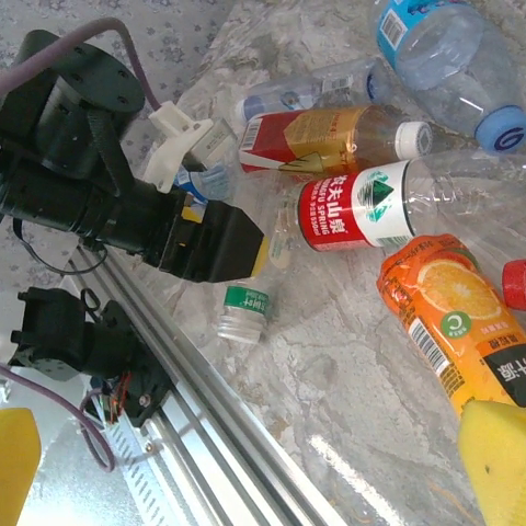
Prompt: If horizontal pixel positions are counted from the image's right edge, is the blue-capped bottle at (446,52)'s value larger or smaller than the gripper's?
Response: Smaller

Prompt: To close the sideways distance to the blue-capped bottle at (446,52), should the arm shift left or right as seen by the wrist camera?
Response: Right

